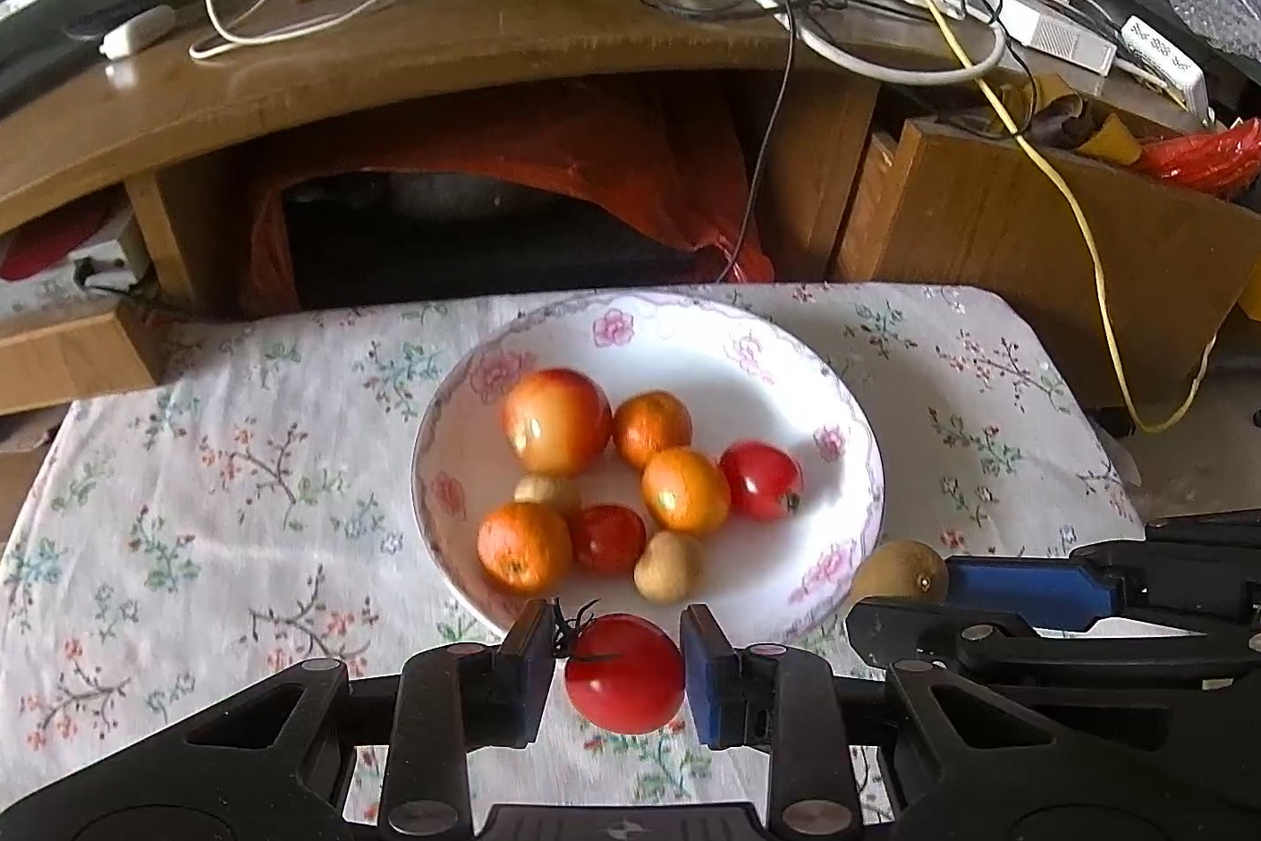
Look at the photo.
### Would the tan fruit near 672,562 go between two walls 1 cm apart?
no

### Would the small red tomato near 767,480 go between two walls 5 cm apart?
yes

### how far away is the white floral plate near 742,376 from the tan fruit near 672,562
11.0 cm

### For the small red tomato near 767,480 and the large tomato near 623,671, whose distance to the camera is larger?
the small red tomato

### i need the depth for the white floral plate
30.5 cm

